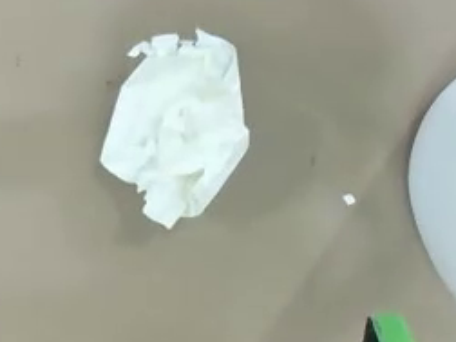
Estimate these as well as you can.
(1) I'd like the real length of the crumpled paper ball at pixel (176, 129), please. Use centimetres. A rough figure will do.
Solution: Around 7 cm
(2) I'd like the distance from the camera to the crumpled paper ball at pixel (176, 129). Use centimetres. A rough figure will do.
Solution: Around 24 cm
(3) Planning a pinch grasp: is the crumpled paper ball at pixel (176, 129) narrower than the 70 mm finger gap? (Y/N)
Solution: Y
